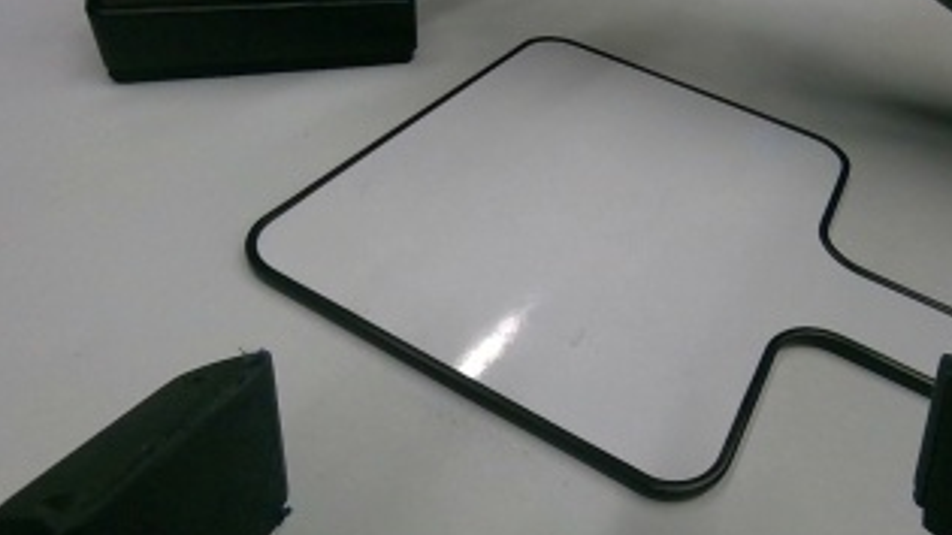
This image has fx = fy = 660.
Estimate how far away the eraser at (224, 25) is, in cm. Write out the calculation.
True size ≈ 12.2 cm
Edge pixels: (92, 25), (415, 25)
Size in pixels = 415 − 92 = 323 px
Distance = focal length × true size / size in pixels = 660 × 12.2 / 323 = 24.9 cm
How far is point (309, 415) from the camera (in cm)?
17.4
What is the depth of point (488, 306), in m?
0.202
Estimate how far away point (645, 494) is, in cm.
16.9
